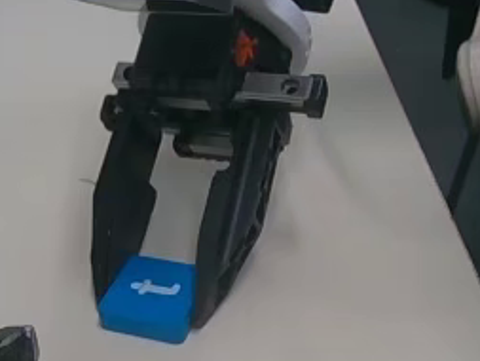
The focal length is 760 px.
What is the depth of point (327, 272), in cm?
27.0
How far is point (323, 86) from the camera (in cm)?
26.9
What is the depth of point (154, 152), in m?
0.30
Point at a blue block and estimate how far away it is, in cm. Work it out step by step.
Position in the image: (147, 303)
Edges: (109, 291), (189, 305)
Size in pixels = sqrt((189 - 109)^2 + (305 - 291)^2) = 81 px
Actual size ≈ 2.9 cm
Depth = focal length * actual size / size in pixels = 760 * 2.9 / 81 = 27.2 cm
